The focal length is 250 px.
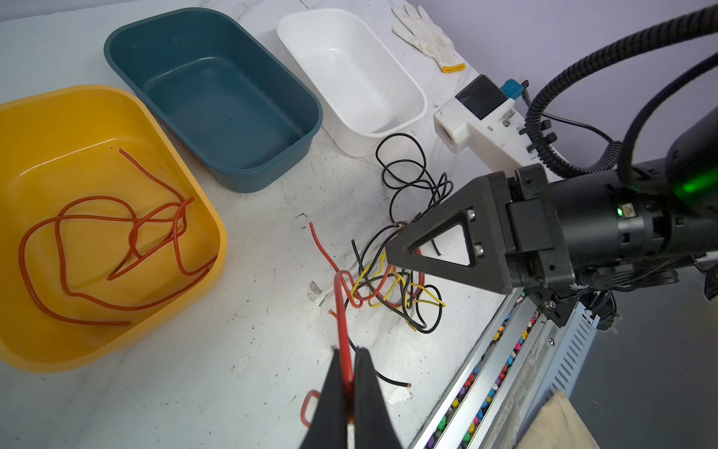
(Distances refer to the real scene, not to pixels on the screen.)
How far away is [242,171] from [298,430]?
0.829ft

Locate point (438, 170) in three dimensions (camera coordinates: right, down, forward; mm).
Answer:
(150, -82, 439)

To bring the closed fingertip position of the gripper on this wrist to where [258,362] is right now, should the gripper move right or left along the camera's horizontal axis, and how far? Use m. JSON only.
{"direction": "left", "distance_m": 0.098}

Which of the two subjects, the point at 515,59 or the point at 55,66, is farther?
the point at 515,59

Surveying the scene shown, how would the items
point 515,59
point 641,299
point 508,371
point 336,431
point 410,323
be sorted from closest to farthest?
1. point 336,431
2. point 410,323
3. point 508,371
4. point 641,299
5. point 515,59

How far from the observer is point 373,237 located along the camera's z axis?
1.167 ft

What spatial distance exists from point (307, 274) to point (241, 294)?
0.08m

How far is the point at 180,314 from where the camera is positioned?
10.31 inches

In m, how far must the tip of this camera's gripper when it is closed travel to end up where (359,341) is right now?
0.22

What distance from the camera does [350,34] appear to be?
0.46m

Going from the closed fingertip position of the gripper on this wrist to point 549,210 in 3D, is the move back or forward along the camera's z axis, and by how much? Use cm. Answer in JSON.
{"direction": "forward", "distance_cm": 4.3}

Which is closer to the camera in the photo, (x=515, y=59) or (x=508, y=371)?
(x=508, y=371)

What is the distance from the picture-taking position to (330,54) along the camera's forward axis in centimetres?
47.2

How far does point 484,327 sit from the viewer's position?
34.6 cm

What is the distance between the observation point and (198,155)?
26.3 cm

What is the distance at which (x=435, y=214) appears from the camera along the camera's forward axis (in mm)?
171

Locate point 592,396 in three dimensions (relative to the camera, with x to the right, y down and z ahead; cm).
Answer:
(33.2, 22.7, 34.9)

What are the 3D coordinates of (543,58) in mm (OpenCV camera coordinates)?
(421, -335, 556)

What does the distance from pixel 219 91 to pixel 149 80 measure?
0.280 ft

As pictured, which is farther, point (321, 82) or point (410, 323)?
point (321, 82)

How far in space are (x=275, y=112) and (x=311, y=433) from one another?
1.318 feet

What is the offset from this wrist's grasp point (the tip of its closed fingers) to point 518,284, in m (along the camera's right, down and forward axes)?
(0.098, -0.016, 0.055)

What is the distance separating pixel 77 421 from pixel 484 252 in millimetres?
350

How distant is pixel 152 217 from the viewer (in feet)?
0.94

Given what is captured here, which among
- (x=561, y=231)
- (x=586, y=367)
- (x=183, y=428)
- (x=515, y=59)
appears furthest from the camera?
(x=515, y=59)

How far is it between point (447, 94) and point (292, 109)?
0.34 meters

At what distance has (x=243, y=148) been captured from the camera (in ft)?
1.15
